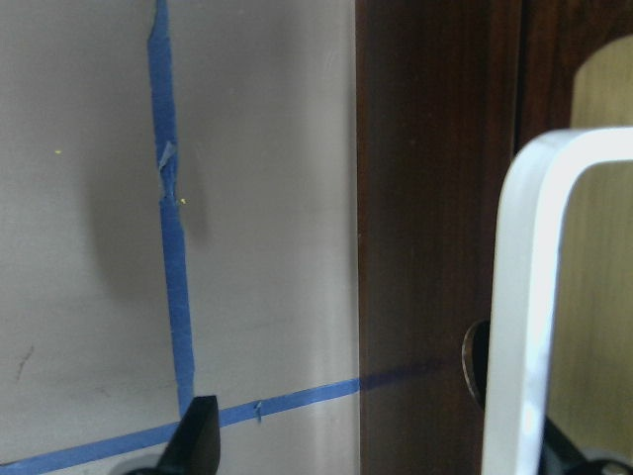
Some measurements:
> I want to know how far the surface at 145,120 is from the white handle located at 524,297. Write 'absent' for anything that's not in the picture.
17.7 centimeters
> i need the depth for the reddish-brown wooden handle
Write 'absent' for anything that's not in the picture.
absent
